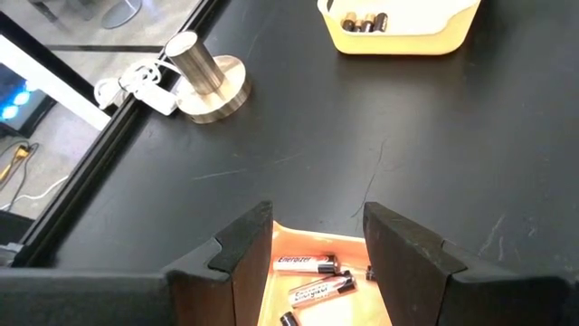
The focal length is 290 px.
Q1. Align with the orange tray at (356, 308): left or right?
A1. right

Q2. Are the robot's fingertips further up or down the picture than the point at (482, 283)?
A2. up

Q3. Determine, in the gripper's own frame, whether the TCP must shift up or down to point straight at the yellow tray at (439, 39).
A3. up

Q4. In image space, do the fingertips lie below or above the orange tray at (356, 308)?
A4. above

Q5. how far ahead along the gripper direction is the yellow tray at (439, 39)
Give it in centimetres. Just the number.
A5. 26.1

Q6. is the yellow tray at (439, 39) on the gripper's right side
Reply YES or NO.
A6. YES

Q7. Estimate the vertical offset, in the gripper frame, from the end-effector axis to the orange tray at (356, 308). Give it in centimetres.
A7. down by 12.6

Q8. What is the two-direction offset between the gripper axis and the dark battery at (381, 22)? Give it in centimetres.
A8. right by 10.5; up by 10.2

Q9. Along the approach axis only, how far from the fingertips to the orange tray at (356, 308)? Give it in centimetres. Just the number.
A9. 7.9

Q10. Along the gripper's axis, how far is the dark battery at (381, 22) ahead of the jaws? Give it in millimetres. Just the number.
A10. 326

